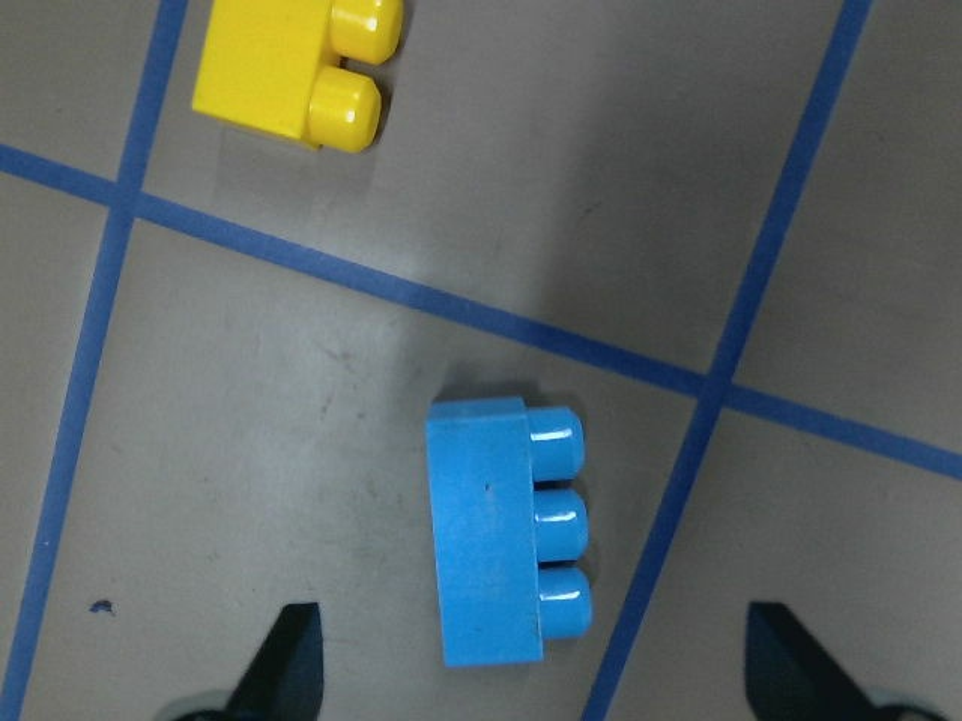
forward gap from the jaw tips along the approach axis to the yellow block at (272, 75):
8.5 centimeters
the yellow block at (272, 75) height off gripper centerline, wrist view:
up by 14.3 centimeters
the yellow block at (272, 75) lateral side relative to the gripper:
left
